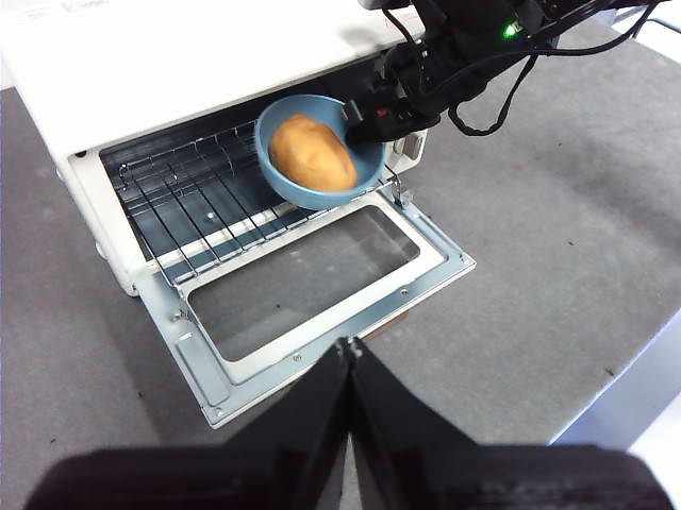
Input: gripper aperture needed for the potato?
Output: 8.8 centimeters
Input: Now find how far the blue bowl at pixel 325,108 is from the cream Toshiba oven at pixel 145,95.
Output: 17.5 centimeters
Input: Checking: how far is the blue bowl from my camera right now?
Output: 47.4 centimeters
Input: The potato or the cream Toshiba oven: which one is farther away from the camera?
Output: the potato
